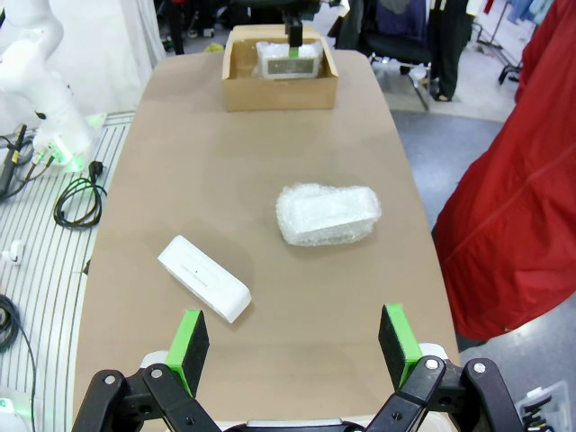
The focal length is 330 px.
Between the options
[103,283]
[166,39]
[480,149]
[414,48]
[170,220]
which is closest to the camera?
[103,283]

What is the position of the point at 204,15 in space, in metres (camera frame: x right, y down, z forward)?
(-0.719, -1.779, 2.363)

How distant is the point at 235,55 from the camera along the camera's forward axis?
74.3 centimetres

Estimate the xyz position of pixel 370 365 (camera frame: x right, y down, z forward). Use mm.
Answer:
(117, 204, 427)

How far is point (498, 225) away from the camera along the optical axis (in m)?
0.479

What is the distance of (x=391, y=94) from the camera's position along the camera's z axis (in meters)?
2.183

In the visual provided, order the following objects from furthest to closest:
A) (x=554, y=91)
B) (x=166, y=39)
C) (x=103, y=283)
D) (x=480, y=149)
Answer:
1. (x=166, y=39)
2. (x=480, y=149)
3. (x=103, y=283)
4. (x=554, y=91)

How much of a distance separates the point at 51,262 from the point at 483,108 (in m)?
2.853

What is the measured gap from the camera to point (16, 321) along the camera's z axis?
20.29 inches

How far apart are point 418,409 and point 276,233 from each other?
1.540ft

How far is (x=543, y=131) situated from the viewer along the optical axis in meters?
0.367

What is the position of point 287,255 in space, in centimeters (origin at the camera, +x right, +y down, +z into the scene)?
(-0.1, 5.1, 51.8)

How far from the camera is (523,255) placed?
1.414 ft

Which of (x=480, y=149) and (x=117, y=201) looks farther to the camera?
(x=480, y=149)

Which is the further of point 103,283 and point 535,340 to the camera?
point 535,340

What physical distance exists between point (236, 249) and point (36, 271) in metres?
0.539

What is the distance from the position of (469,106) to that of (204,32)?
2315mm

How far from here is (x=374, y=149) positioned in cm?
64.6

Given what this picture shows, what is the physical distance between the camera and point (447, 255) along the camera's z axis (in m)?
0.646

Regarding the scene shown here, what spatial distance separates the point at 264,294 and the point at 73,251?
498 mm

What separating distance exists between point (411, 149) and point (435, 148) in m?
0.177

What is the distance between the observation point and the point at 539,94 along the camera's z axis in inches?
14.22
